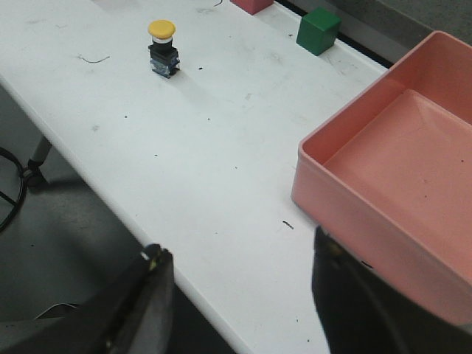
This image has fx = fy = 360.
[INFO] the salmon plastic bin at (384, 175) lateral position vs fingertips: right by 7.7 inches
[INFO] camera depth of the salmon plastic bin: 19.2 inches
